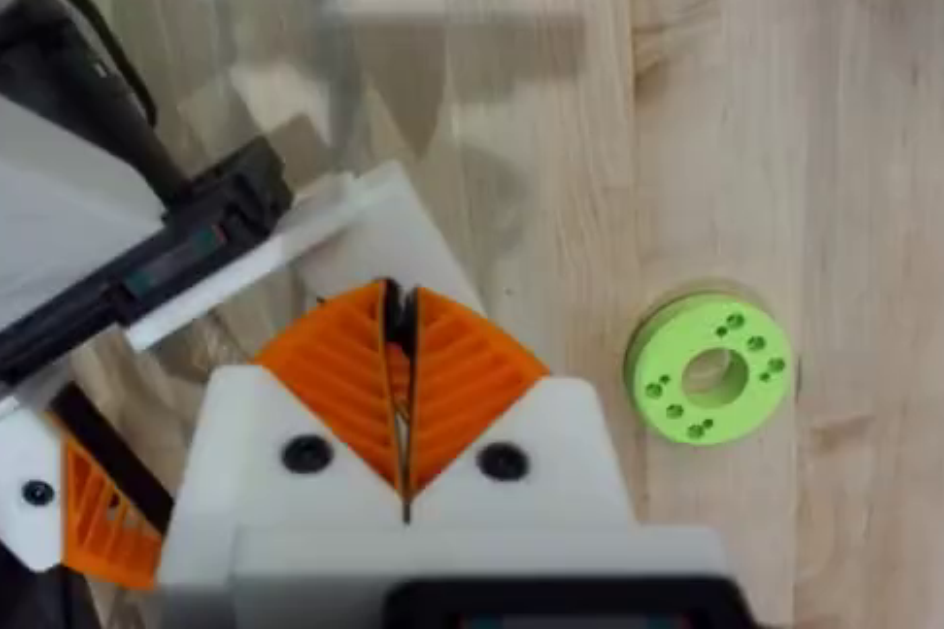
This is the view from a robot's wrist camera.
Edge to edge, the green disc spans 8.6 cm.
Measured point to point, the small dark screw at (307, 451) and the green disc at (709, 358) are 35.0 cm apart.
